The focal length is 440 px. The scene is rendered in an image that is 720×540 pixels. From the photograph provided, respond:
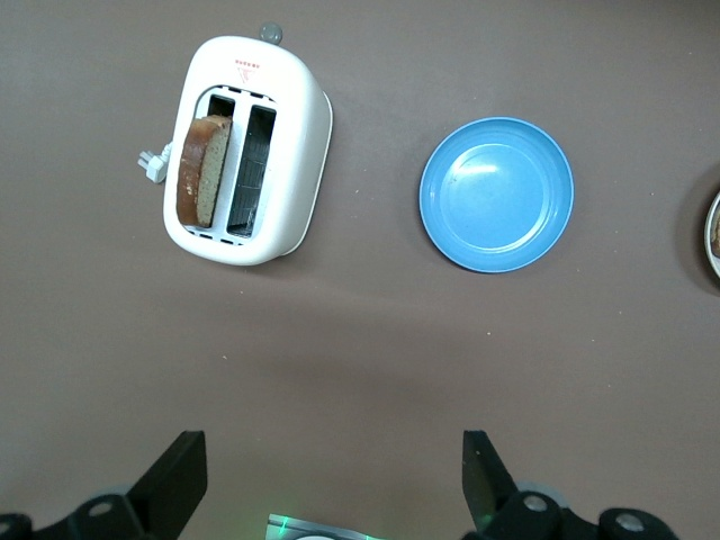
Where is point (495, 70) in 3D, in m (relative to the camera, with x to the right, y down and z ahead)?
(0.169, -0.262, 0.555)

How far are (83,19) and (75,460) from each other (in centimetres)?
63.4

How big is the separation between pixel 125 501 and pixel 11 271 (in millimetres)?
685

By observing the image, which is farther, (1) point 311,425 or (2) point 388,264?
(1) point 311,425

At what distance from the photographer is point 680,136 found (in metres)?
0.561

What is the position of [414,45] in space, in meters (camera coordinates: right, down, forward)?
(0.065, -0.293, 0.554)

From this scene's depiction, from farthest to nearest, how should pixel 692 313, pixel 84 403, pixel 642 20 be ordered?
pixel 84 403 > pixel 692 313 > pixel 642 20

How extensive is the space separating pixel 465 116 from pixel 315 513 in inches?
24.42

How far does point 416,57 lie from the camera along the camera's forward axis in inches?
21.90

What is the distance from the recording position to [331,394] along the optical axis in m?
0.635

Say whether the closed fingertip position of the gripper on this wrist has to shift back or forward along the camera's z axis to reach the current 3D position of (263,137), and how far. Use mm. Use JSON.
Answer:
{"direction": "forward", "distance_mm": 317}

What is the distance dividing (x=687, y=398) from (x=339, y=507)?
536 millimetres

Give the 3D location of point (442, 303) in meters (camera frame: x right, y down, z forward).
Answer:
(0.110, 0.039, 0.608)

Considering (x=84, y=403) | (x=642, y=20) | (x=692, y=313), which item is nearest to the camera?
(x=642, y=20)

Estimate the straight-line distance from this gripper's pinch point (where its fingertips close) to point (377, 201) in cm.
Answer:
45.4

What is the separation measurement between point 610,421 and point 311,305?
46.5 centimetres

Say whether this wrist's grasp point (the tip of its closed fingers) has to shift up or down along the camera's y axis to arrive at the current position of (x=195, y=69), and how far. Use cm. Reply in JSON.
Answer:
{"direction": "up", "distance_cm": 25.9}

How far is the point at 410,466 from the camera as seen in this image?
2.135ft

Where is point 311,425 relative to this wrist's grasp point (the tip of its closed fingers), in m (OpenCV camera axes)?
(-0.068, 0.161, 0.480)

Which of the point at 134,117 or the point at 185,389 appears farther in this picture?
the point at 185,389

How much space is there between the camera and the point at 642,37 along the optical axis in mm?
543

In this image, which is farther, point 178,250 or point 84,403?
point 84,403

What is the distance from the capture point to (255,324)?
2.041 ft

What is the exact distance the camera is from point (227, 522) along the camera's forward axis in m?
0.679

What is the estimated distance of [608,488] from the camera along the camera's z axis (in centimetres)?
64.6

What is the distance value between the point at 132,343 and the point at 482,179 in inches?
21.51

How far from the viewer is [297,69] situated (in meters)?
0.414
